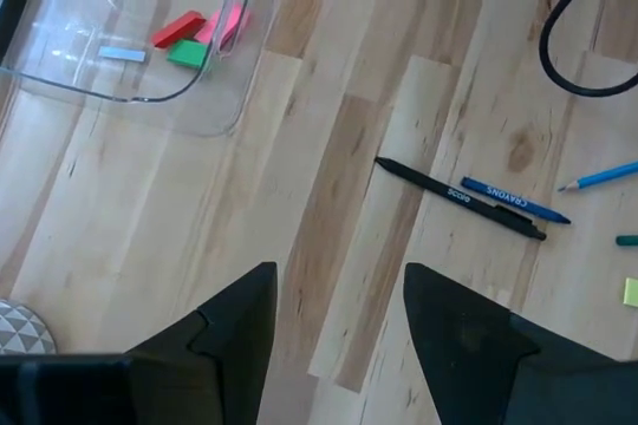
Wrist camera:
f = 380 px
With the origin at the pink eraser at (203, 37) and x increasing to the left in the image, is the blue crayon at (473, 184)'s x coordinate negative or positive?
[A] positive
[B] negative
B
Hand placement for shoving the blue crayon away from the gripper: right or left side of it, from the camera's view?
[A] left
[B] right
A
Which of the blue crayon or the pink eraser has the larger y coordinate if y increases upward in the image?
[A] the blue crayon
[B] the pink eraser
B
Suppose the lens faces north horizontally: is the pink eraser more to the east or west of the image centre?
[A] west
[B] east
A
